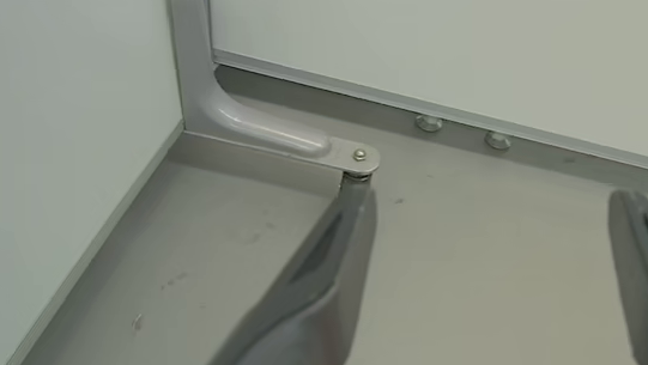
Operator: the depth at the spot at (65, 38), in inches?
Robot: About 17.2 in.
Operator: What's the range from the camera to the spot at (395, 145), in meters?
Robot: About 0.791 m.
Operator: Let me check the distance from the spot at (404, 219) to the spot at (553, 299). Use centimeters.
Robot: About 19.9 cm.
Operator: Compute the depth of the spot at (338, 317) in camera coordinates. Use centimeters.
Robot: About 8.9 cm.
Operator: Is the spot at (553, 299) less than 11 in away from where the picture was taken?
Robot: No.
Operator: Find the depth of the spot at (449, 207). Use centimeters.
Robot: About 71.9 cm.
